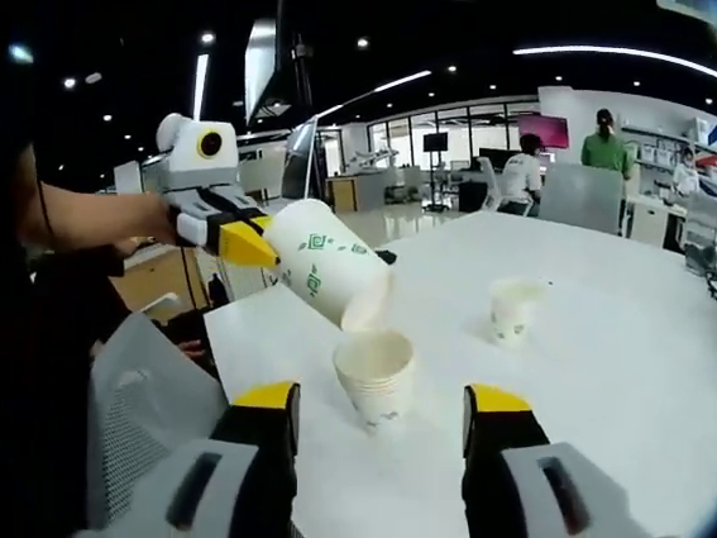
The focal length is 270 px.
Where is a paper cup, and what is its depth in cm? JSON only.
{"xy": [329, 267], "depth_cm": 16.2}
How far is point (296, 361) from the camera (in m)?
0.367
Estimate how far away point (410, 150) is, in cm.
572.3
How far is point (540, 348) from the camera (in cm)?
32.7
